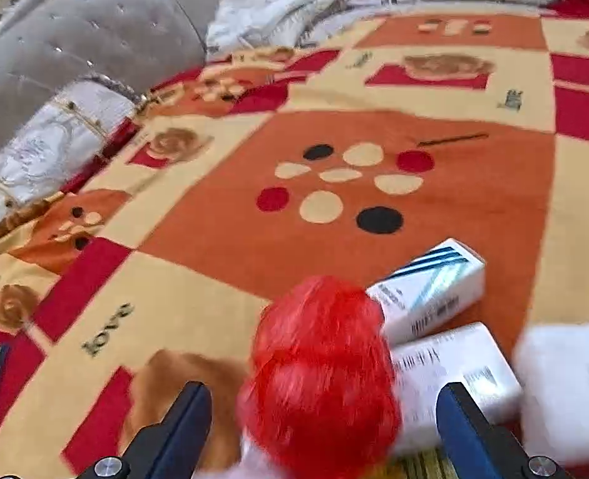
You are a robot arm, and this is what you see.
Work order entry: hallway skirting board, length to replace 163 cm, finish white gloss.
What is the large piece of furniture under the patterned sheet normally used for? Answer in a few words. Sleeping or resting
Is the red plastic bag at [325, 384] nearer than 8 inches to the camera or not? yep
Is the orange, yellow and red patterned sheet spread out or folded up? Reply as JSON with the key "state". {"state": "spread out"}
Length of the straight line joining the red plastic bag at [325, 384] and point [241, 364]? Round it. 4 inches
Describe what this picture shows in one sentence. A shiny red item, small white boxes and a few other things sit on a bed with a colourful patterned cover, with the dark tips of a gripper at the bottom.
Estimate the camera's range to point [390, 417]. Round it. 5 inches
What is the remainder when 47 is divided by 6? The remainder is 5.
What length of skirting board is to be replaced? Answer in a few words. 163 cm
